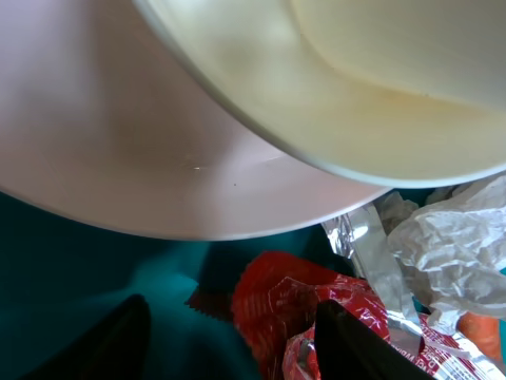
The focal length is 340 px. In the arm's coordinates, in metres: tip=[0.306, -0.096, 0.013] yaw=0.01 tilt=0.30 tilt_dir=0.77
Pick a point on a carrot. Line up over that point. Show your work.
Carrot: pixel (480, 327)
Where the gripper would land: (217, 277)
Gap right in the picture ≈ 0.092 m
Gap up in the picture ≈ -0.020 m
Picture right, in the arm's axes = (cos(yaw), sin(yaw)) = (cos(0.01), sin(0.01)) = (1.000, 0.010)
Picture up, in the arm's axes = (-sin(yaw), cos(yaw)) = (-0.010, 1.000)
Move = gap right * picture right + gap up * picture up = 0.092 * (1.000, 0.010) + (-0.020) * (-0.010, 1.000) = (0.092, -0.019) m
Target = tip + move = (0.306, -0.096) + (0.092, -0.019) = (0.398, -0.115) m
Length of the move = sqrt(0.092^2 + (-0.019)^2) = 0.094 m
Already lined up (within 0.02 m)? 0.094 >= 0.02, so no
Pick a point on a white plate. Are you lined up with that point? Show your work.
White plate: pixel (49, 98)
Where the gripper would land: (217, 277)
Gap right in the picture ≈ -0.043 m
Gap up in the picture ≈ 0.057 m
Picture right, in the arm's axes = (cos(yaw), sin(yaw)) = (cos(0.01), sin(0.01)) = (1.000, 0.010)
Picture up, in the arm's axes = (-sin(yaw), cos(yaw)) = (-0.010, 1.000)
Move = gap right * picture right + gap up * picture up = -0.043 * (1.000, 0.010) + 0.057 * (-0.010, 1.000) = (-0.044, 0.057) m
Target = tip + move = (0.306, -0.096) + (-0.044, 0.057) = (0.262, -0.039) m
Length of the move = sqrt((-0.044)^2 + 0.057^2) = 0.072 m
Lined up (within 0.02 m)? 0.072 >= 0.02, so no
